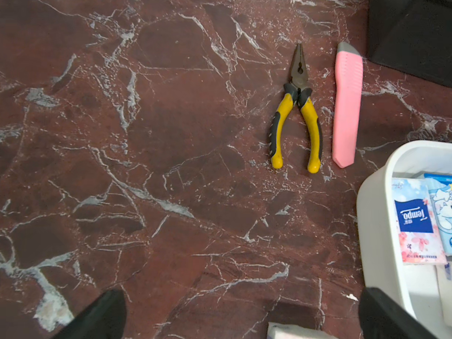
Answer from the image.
**Which way and how far, horizontally and vertically, to line the fingers up with the pliers located at [297, 91]?**
Needs 65 millimeters to the right and 22 millimeters up to point at the pliers located at [297, 91].

**Compute the distance along the gripper's forward axis from the finger tips to the pliers located at [297, 91].**
The pliers located at [297, 91]: 228 millimeters.

**Compute the depth of the pink knife located at [349, 61] in camera coordinates.**
308 millimeters or so.

**Does reaching the pink knife located at [349, 61] mean moving the hand left or right?**
I'd say right.

**Seen from my wrist camera, is the pink knife located at [349, 61] above or below my line, and how far?**
Around 49 millimeters up, I think.

